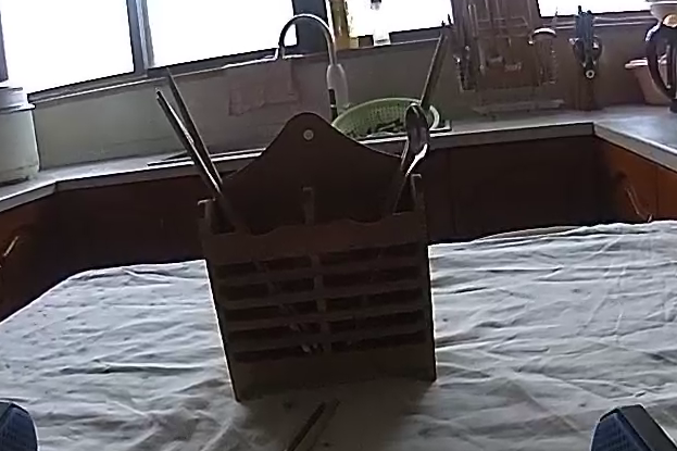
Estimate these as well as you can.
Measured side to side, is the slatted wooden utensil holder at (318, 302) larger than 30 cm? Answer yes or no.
no
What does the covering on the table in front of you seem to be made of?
It seems to be made of wrinkled fabric.
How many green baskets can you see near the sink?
There is one green basket near the sink.
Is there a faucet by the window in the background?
Yes, there is.
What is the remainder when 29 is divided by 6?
The remainder is 5.
